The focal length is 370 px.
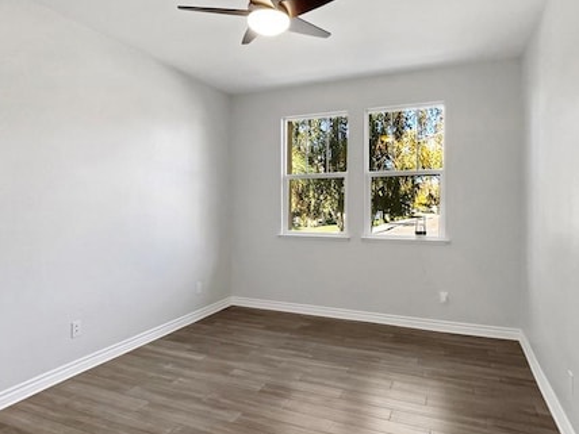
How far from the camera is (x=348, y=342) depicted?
3.48m

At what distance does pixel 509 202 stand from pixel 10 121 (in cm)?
407

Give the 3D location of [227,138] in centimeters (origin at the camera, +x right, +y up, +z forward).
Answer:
(-76, 98, 488)

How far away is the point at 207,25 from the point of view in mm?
3048

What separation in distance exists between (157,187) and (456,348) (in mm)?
3244

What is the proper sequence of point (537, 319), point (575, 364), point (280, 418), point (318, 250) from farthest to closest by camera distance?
point (318, 250) > point (537, 319) > point (280, 418) > point (575, 364)

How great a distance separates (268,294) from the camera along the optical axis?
4.68 meters

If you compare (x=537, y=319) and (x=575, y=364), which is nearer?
(x=575, y=364)

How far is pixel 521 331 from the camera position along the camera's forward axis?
337cm

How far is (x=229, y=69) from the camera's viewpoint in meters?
4.00

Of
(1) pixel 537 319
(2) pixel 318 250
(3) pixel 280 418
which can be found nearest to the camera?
(3) pixel 280 418

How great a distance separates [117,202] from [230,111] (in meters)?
2.09

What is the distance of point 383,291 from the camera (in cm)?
403

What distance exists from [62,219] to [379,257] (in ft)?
9.70

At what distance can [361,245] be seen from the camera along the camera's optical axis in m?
4.18

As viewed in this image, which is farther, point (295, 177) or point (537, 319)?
point (295, 177)

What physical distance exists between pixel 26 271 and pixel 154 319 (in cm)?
135

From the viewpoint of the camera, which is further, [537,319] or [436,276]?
[436,276]

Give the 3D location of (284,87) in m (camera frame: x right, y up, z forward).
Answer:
(-0.04, 1.52, 4.55)

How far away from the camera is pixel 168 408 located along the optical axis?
241 centimetres

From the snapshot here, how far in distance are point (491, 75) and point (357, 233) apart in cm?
206

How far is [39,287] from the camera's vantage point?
9.09 feet

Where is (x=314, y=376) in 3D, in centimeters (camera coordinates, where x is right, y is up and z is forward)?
(20, -123, 279)
